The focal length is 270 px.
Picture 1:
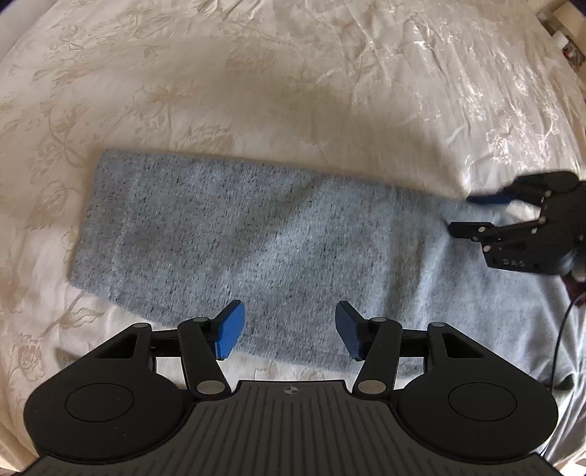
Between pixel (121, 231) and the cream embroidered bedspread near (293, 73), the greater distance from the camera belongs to the cream embroidered bedspread near (293, 73).
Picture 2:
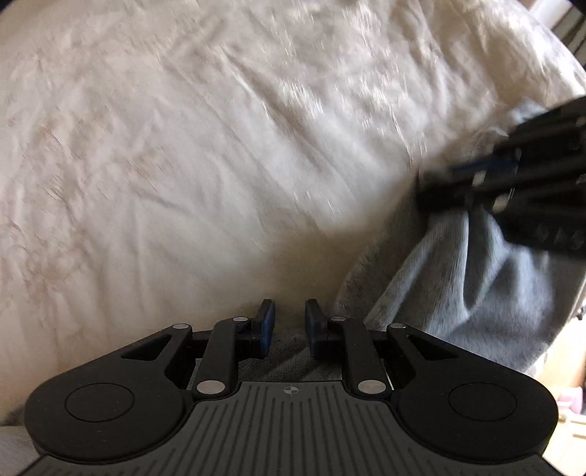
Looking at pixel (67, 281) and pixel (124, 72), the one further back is pixel (124, 72).
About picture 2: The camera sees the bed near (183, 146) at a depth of 0.178 meters.
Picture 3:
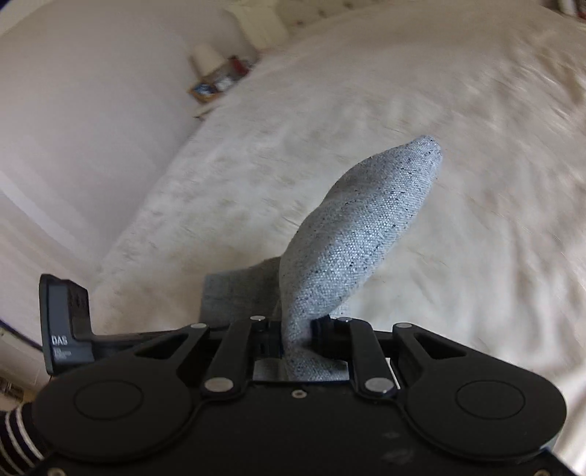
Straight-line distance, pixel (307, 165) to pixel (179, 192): 0.529 meters.
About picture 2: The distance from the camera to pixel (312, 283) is 0.164 meters.
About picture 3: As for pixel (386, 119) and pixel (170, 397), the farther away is pixel (386, 119).
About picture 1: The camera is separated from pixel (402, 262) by 0.209 meters.
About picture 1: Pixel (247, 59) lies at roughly 0.231 meters from the camera.
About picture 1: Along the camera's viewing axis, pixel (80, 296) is 0.177 meters out.
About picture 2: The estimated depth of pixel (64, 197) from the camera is 0.159 meters.
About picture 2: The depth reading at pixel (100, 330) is 0.143 meters.
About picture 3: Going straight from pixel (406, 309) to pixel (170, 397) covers 0.320 meters.
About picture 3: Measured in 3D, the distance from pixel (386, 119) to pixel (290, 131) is 0.285 meters.
